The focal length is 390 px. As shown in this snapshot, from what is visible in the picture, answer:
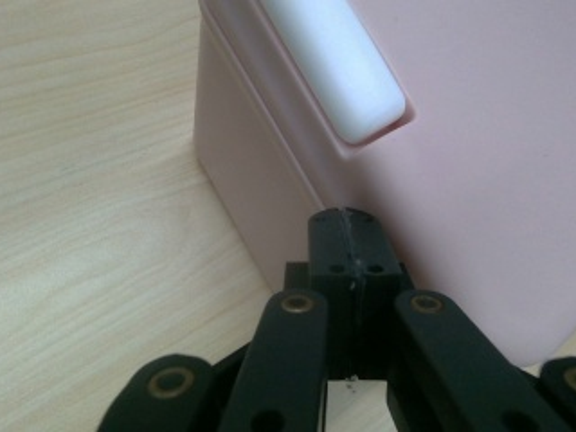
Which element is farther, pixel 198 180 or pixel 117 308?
pixel 198 180

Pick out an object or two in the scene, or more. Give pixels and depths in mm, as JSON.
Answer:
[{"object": "handle", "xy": [335, 62], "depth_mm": 88}, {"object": "pink wall", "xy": [504, 135], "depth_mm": 98}]

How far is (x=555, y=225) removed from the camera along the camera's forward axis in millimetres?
98

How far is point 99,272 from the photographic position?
0.682 ft

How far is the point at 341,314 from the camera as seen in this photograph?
7.8 centimetres

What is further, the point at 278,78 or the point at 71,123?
the point at 71,123

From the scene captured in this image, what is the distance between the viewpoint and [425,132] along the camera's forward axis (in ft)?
0.306

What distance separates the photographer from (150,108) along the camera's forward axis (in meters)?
0.236

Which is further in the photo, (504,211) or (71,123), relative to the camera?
(71,123)

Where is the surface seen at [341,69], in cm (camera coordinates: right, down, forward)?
(1.2, -3.3, 8.8)

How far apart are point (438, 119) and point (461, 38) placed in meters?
0.025

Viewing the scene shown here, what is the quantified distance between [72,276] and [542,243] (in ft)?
0.679

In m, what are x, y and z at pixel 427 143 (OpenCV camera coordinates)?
(0.034, -0.018, 0.093)

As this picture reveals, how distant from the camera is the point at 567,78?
0.110 m

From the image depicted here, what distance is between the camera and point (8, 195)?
0.204 meters

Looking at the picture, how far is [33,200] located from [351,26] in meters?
0.192

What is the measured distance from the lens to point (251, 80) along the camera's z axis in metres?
0.114

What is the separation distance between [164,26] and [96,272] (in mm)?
159
